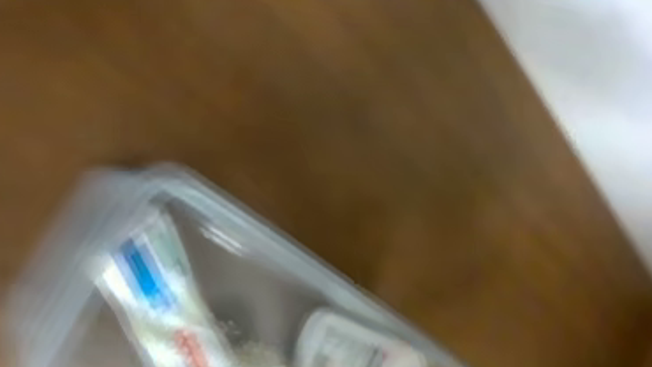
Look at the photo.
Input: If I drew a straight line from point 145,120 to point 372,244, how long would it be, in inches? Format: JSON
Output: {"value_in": 8.9}
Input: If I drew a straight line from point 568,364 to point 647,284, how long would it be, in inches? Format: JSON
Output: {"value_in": 8.3}
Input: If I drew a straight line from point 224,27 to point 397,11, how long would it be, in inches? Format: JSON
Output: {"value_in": 6.2}
